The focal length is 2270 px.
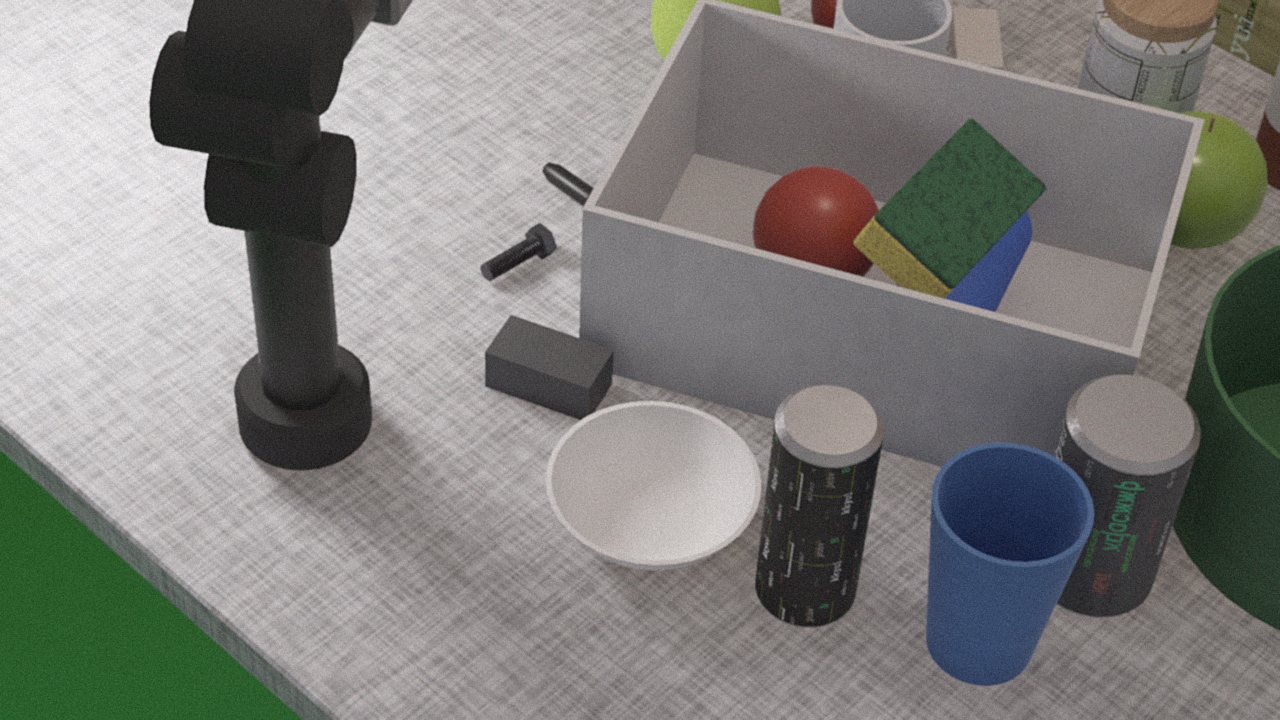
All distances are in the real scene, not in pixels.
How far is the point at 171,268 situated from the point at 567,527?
32.2cm

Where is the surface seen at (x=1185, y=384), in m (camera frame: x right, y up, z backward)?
(0.313, -0.014, -1.304)

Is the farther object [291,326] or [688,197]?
[688,197]

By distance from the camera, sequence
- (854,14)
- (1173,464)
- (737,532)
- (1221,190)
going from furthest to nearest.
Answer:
(854,14) > (1221,190) > (737,532) > (1173,464)

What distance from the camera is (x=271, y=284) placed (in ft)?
3.77

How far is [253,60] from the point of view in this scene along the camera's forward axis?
1037mm

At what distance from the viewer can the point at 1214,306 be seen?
1184 mm

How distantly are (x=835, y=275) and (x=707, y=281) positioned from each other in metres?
0.07

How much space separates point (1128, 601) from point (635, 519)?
0.26 metres

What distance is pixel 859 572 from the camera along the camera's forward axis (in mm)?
1163

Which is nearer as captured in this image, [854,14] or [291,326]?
[291,326]

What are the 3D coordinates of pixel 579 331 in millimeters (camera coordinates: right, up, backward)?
(-34, 16, -1276)

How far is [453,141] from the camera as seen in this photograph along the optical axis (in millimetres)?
1426

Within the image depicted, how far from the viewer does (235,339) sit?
1299 mm

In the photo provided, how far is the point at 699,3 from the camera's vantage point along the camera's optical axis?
1.34 meters

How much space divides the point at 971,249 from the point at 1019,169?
6.0cm

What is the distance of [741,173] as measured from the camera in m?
1.41
